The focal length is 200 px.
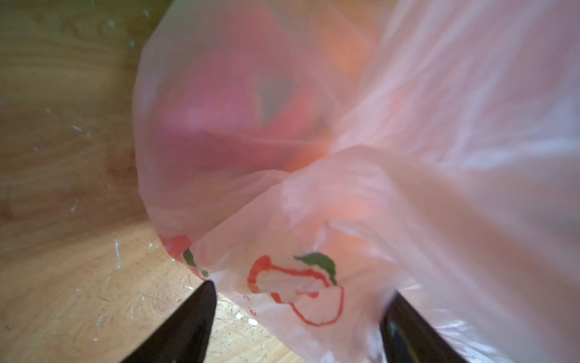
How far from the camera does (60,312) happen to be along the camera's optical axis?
0.142m

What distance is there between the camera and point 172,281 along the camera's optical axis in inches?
6.70

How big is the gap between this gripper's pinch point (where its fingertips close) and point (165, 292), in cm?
13.6

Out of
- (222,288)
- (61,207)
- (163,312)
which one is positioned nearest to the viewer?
(222,288)

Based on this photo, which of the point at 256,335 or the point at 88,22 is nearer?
the point at 88,22

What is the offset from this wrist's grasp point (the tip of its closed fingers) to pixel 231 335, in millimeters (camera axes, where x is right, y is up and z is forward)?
(-58, -88, 95)

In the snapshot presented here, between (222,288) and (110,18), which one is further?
(110,18)

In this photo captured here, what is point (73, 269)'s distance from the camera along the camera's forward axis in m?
0.145

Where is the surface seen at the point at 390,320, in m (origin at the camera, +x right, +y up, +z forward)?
(0.038, -0.054, 0.081)

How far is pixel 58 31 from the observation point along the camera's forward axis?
0.479ft

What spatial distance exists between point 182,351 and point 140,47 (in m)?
0.202

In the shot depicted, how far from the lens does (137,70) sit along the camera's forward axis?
0.165 meters

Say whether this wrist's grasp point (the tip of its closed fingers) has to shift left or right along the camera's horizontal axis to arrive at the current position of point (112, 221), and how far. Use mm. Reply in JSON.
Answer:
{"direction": "left", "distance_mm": 139}

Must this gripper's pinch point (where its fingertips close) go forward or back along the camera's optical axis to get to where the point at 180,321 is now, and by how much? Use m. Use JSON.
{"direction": "back", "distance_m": 0.026}

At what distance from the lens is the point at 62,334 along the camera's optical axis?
0.142 meters

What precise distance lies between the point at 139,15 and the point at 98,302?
21.2cm

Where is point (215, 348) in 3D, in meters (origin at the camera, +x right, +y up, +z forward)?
(-0.071, -0.146, 0.183)

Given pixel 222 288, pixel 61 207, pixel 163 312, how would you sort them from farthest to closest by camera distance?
1. pixel 163 312
2. pixel 61 207
3. pixel 222 288

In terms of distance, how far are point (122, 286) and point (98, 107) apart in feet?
0.424

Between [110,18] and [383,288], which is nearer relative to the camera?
[383,288]

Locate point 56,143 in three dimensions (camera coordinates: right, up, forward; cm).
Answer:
(-16.9, 2.0, 14.3)

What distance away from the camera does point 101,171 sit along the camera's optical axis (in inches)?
6.03

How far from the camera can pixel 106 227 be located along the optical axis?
0.153 m

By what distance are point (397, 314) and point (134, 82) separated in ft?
0.735

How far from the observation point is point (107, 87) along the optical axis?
15.7 cm

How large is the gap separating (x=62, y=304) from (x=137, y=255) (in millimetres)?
49
